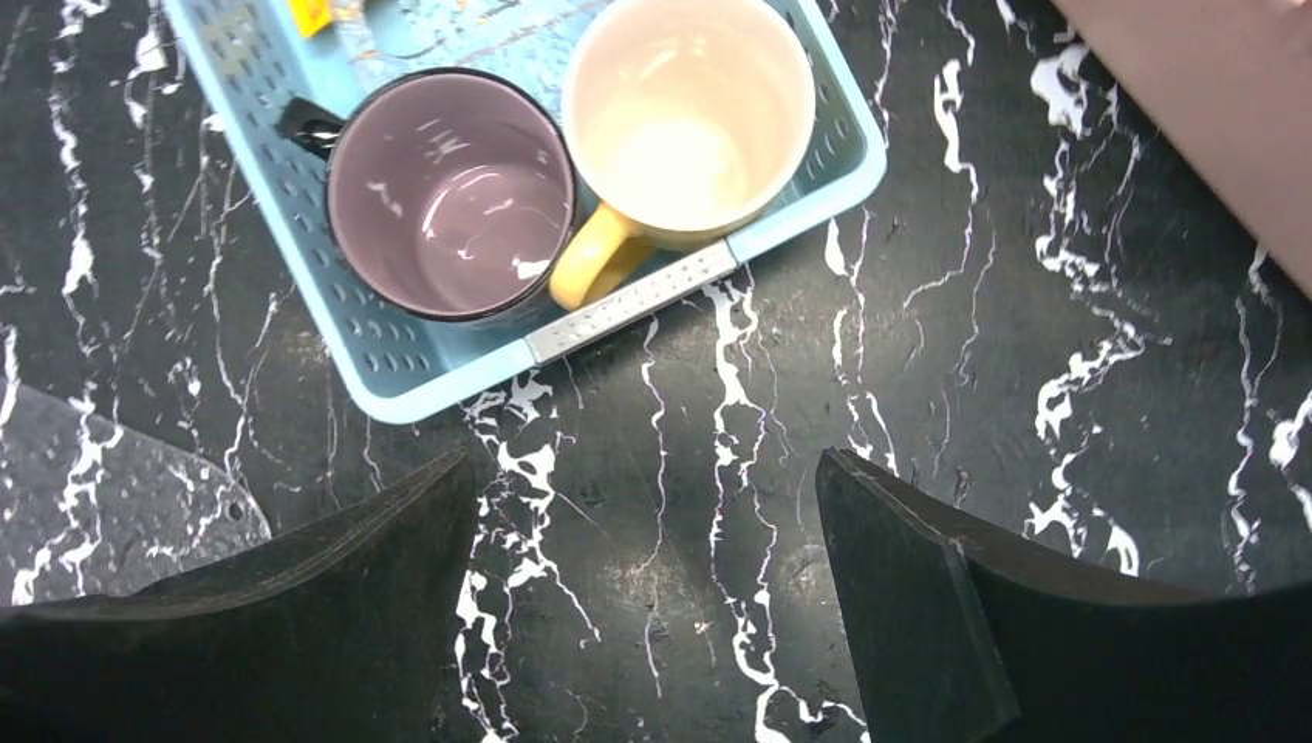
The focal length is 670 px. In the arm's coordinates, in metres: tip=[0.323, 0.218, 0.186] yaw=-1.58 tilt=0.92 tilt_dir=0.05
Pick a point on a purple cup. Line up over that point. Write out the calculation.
Purple cup: pixel (452, 192)
Spot straight below the gripper: (662, 430)
Offset right in the image ≈ -0.093 m
Offset up in the image ≈ 0.109 m
Image right, in the arm's axes = (cos(yaw), sin(yaw)) = (cos(-1.58), sin(-1.58)) = (-0.009, -1.000)
Image up, in the arm's axes = (-sin(yaw), cos(yaw)) = (1.000, -0.009)
Move = offset right × image right + offset up × image up = -0.093 × (-0.009, -1.000) + 0.109 × (1.000, -0.009) = (0.110, 0.092) m
New position = tip + move = (0.323, 0.218) + (0.110, 0.092) = (0.433, 0.310) m
Distance to move = √(0.110² + 0.092²) = 0.143 m
Already lined up (within 0.02 m)? 0.143 ≥ 0.02, so no
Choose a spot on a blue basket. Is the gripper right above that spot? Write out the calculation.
Blue basket: pixel (416, 364)
Spot straight below the gripper: (662, 430)
Offset right in the image ≈ -0.104 m
Offset up in the image ≈ 0.031 m
Image right, in the arm's axes = (cos(yaw), sin(yaw)) = (cos(-1.58), sin(-1.58)) = (-0.009, -1.000)
Image up, in the arm's axes = (-sin(yaw), cos(yaw)) = (1.000, -0.009)
Move = offset right × image right + offset up × image up = -0.104 × (-0.009, -1.000) + 0.031 × (1.000, -0.009) = (0.032, 0.104) m
New position = tip + move = (0.323, 0.218) + (0.032, 0.104) = (0.355, 0.322) m
Distance to move = √(0.032² + 0.104²) = 0.109 m
Lined up (within 0.02 m)? 0.109 ≥ 0.02, so no
